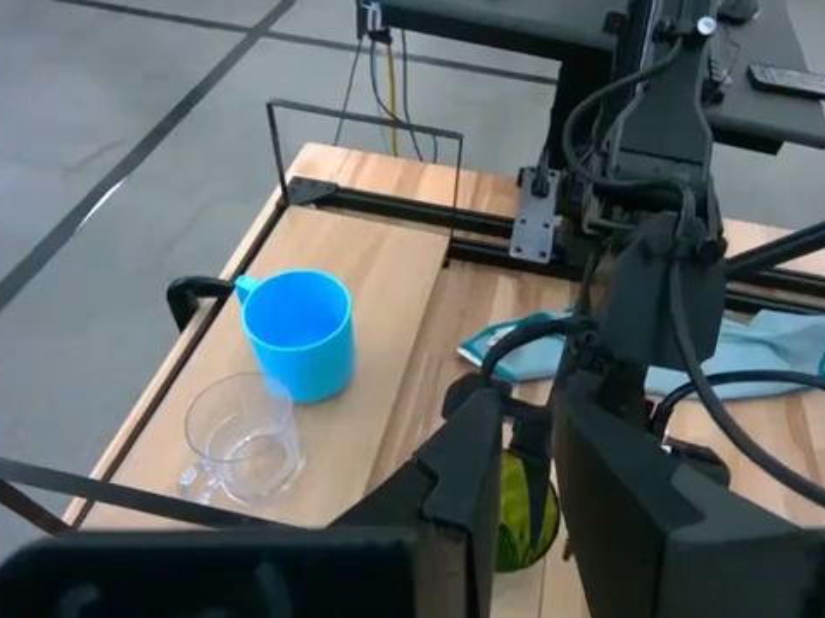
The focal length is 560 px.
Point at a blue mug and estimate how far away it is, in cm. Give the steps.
Location: (294, 302)
Endpoints: (290, 272), (306, 400)
Span in the image = √((306 − 290)² + (400 − 272)²) = 129 px
True span ≈ 12.1 cm
Distance = focal length × true span ÷ span in the image = 560 × 12.1 ÷ 129 = 52.5 cm
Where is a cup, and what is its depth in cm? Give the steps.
Location: (240, 423)
Endpoints: (240, 375), (240, 501)
Span in the image = 501 − 375 = 126 px
True span ≈ 10.5 cm
Distance = focal length × true span ÷ span in the image = 560 × 10.5 ÷ 126 = 46.7 cm
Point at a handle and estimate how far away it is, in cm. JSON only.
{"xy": [202, 468], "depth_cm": 47.2}
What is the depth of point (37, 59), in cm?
254.5
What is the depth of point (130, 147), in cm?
217.6
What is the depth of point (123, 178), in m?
2.053
